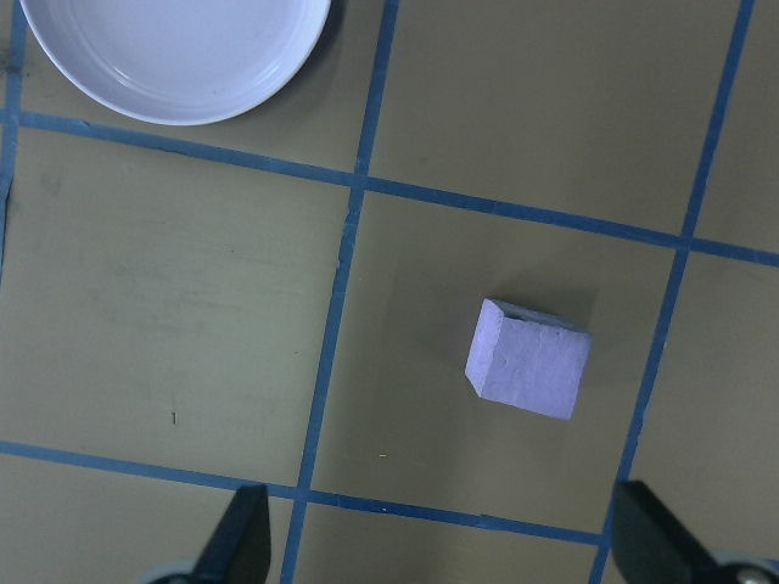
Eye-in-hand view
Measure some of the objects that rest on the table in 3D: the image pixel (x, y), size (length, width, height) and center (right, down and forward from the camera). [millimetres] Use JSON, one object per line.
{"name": "purple cube", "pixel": [534, 361], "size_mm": [66, 61, 59], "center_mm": [91, 41, 384]}

